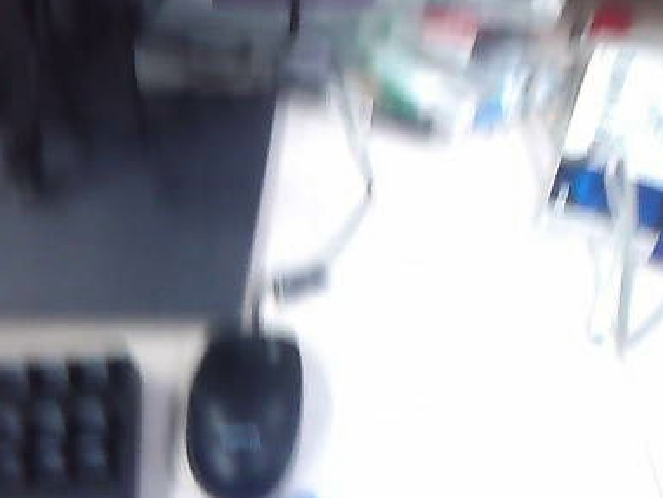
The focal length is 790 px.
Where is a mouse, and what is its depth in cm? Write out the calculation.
Pixel: (245, 413)
Edge pixels: (188, 415), (301, 424)
Span in pixels = sqrt((301 - 188)**2 + (424 - 415)**2) = 113 px
Actual span ~ 5.8 cm
Distance = focal length * actual span / span in pixels = 790 * 5.8 / 113 = 40.5 cm
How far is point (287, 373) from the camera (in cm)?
42.7
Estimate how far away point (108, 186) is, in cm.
51.2
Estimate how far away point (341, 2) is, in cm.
54.3
